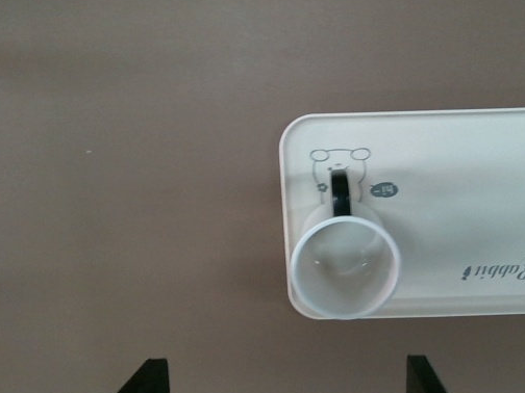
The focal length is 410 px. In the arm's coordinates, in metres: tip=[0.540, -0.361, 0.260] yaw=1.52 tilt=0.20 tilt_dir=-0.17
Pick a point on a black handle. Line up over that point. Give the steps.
Black handle: pixel (339, 177)
Going straight down, the gripper lands at: (308, 227)
Gap right in the picture ≈ 0.027 m
Gap up in the picture ≈ 0.030 m
Picture right, in the arm's axes = (cos(yaw), sin(yaw)) = (cos(1.52), sin(1.52)) = (0.051, 0.999)
Picture up, in the arm's axes = (-sin(yaw), cos(yaw)) = (-0.999, 0.051)
Move = gap right × picture right + gap up × picture up = 0.027 × (0.051, 0.999) + 0.030 × (-0.999, 0.051) = (-0.029, 0.029) m
New position = tip + move = (0.540, -0.361) + (-0.029, 0.029) = (0.511, -0.332) m
Length of the move = √((-0.029)² + 0.029²) = 0.041 m
Lined up to begin with (within 0.02 m)? 0.041 ≥ 0.02, so no
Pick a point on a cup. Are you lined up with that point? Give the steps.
Cup: pixel (346, 258)
Going straight down, the gripper lands at: (308, 227)
Gap right in the picture ≈ 0.036 m
Gap up in the picture ≈ -0.061 m
Picture right, in the arm's axes = (cos(yaw), sin(yaw)) = (cos(1.52), sin(1.52)) = (0.051, 0.999)
Picture up, in the arm's axes = (-sin(yaw), cos(yaw)) = (-0.999, 0.051)
Move = gap right × picture right + gap up × picture up = 0.036 × (0.051, 0.999) + (-0.061) × (-0.999, 0.051) = (0.063, 0.033) m
New position = tip + move = (0.540, -0.361) + (0.063, 0.033) = (0.603, -0.328) m
Length of the move = √(0.063² + 0.033²) = 0.071 m
Lined up (within 0.02 m)? 0.071 ≥ 0.02, so no
